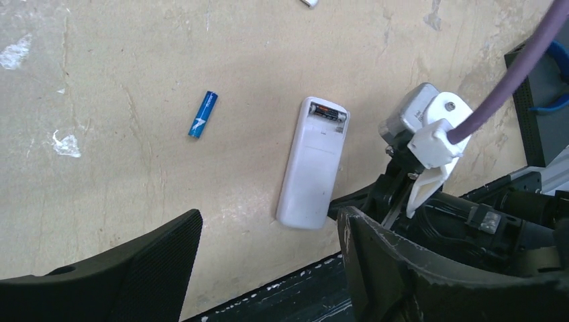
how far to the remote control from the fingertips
14.9 centimeters.
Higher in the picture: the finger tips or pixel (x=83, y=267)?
The finger tips.
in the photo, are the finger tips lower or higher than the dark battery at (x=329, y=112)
Lower.
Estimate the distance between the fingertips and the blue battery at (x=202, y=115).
13.8 centimeters.
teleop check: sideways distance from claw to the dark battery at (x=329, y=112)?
Right: 4.9 centimeters.
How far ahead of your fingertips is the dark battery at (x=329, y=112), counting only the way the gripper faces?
15.3 centimeters.
